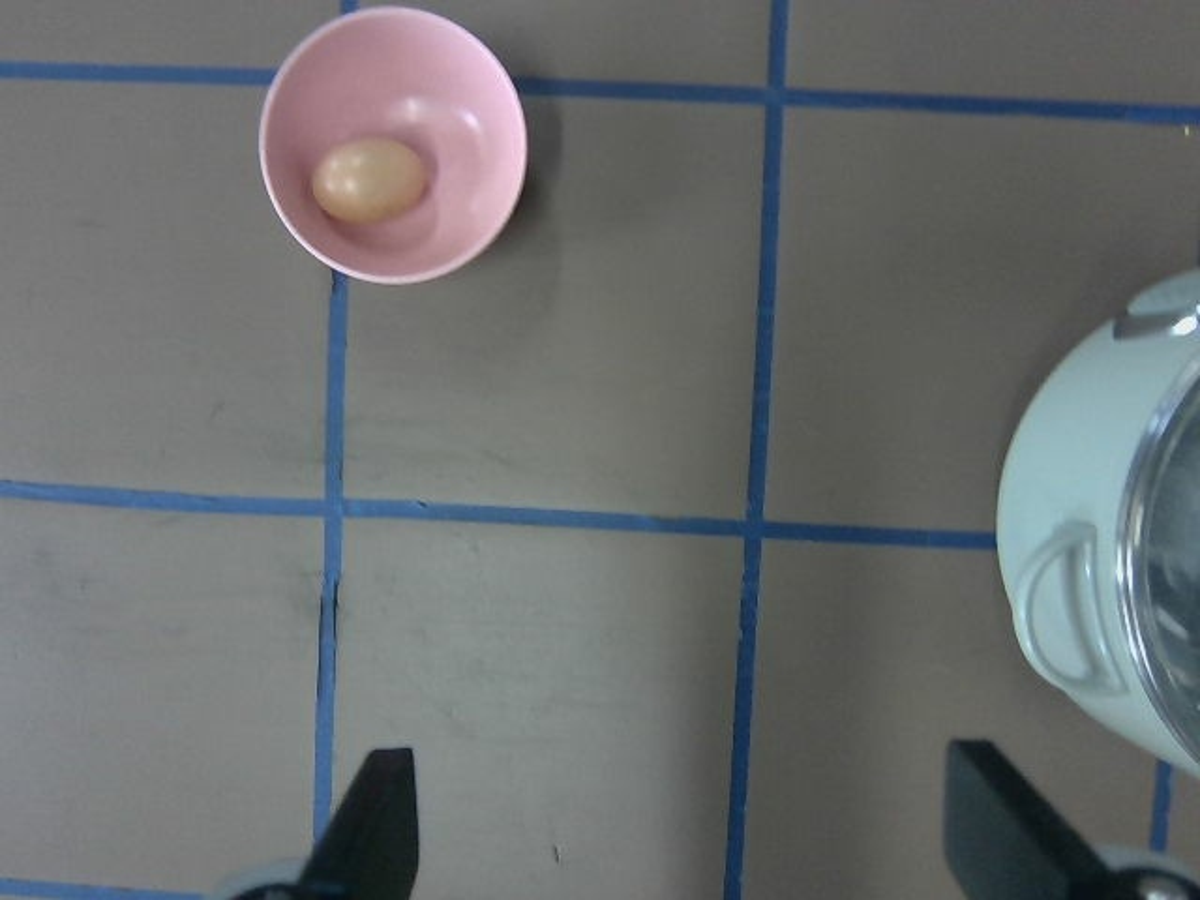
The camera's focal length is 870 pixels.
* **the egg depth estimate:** 18.1 inches
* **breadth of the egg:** 2.4 inches
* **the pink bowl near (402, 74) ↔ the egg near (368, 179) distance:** 2.3 inches
